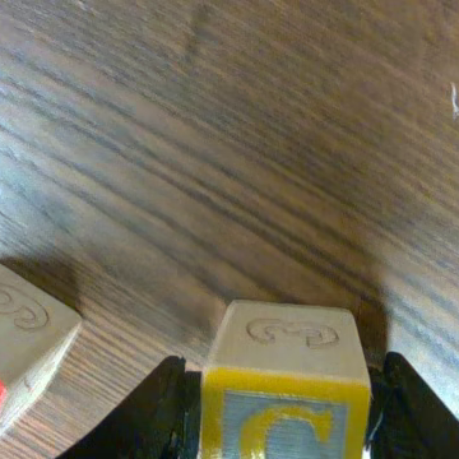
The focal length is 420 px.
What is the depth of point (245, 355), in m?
0.078
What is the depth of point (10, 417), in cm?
9.5
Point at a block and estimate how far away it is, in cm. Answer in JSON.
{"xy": [286, 374], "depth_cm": 7.4}
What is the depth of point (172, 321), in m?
0.105
